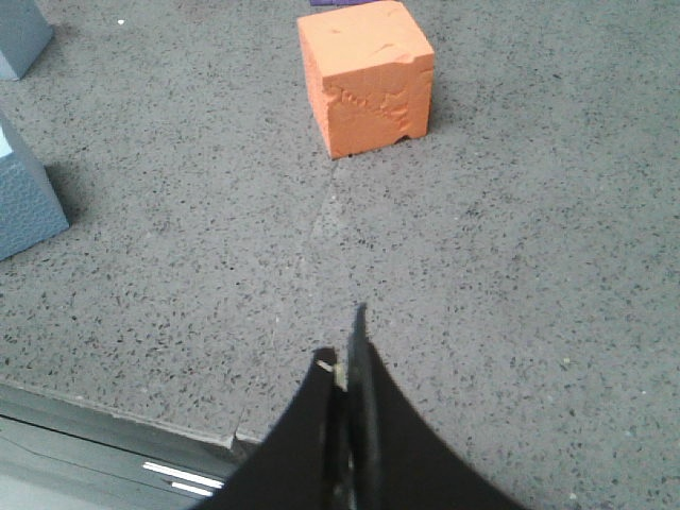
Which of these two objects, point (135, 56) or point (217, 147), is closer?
point (217, 147)

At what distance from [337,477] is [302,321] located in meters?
0.179

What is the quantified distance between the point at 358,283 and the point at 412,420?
18.4cm

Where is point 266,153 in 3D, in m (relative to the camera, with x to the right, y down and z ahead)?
(-0.044, -0.056, 0.327)

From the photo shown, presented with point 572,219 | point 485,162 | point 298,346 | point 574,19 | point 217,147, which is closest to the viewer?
point 298,346

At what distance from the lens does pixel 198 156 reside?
329 mm

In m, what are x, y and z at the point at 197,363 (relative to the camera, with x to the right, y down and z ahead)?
(-0.065, 0.057, 0.246)

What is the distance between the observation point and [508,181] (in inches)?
11.80

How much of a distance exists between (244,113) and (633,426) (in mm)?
279

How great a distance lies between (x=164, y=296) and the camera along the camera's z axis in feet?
0.885

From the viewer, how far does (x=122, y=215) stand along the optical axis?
0.304 meters

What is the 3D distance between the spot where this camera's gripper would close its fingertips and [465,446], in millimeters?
124

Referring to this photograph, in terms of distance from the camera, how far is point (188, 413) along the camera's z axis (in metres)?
0.233

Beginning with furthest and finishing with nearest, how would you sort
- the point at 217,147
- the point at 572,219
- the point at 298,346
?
the point at 217,147 → the point at 572,219 → the point at 298,346

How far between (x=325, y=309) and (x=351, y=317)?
0.044 ft

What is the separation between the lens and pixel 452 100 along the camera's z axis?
34.4 centimetres

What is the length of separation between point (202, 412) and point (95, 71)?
0.926 ft

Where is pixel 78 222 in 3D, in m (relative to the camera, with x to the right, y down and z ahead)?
(-0.149, -0.012, 0.303)

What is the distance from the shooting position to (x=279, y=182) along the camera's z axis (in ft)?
1.022

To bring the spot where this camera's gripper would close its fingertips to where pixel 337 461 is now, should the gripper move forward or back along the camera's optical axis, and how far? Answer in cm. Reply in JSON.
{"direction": "back", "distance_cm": 3.5}

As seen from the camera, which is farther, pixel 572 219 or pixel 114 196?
pixel 114 196

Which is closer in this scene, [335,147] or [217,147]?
[335,147]

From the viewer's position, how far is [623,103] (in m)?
0.331

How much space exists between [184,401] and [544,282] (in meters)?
0.180

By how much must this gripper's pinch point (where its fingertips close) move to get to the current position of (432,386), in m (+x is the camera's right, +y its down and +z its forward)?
(0.040, 0.032, 0.116)

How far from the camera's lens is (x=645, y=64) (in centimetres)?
35.2

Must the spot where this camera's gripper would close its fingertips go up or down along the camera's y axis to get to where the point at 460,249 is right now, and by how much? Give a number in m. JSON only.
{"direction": "up", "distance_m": 0.029}
